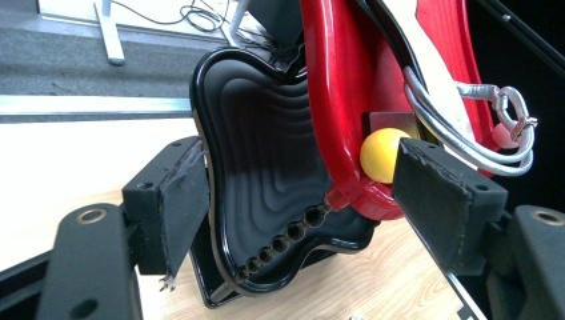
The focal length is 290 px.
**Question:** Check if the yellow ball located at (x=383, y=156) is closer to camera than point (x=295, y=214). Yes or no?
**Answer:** yes

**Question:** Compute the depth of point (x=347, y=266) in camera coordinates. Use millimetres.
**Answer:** It's 538 millimetres away.

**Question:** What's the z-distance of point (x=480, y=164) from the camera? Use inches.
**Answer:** Maybe 5.2 inches.

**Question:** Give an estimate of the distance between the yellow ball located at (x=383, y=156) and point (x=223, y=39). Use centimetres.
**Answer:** roughly 199.9 centimetres

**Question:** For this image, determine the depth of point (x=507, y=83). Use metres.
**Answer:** Around 1.027 metres.

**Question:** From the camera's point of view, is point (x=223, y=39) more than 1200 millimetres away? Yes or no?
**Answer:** yes

